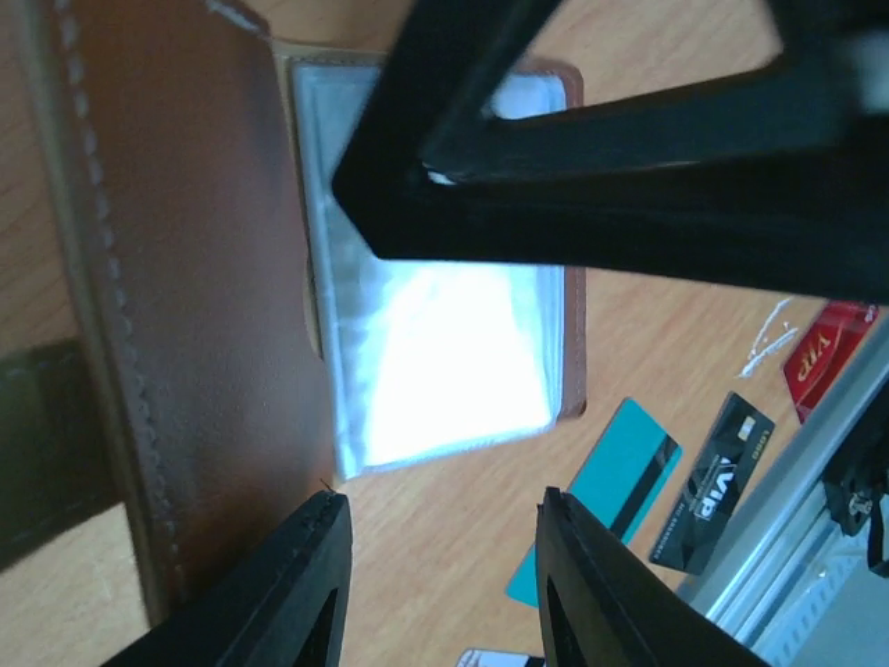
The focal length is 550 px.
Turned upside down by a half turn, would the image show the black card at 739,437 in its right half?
no
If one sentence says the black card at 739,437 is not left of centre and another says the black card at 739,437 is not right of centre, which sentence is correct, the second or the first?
the first
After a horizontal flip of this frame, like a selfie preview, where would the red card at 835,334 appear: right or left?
left
